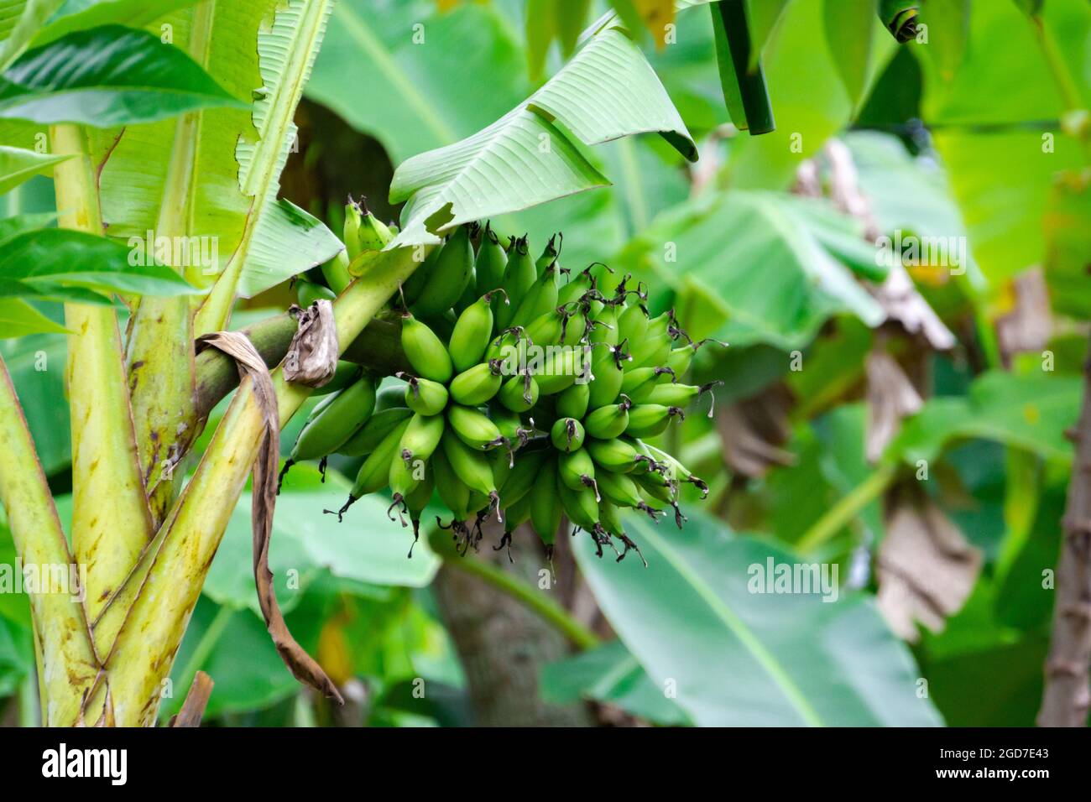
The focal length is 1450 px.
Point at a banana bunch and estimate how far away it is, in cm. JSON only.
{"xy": [519, 398], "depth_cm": 151.9}
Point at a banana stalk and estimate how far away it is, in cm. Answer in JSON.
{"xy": [98, 405], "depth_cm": 141.4}
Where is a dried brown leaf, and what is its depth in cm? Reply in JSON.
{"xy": [266, 505], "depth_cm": 141.2}
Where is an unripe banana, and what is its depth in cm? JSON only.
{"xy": [373, 469], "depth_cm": 155.2}
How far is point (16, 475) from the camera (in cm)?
139.0
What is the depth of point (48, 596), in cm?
136.5
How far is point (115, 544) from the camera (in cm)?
140.2
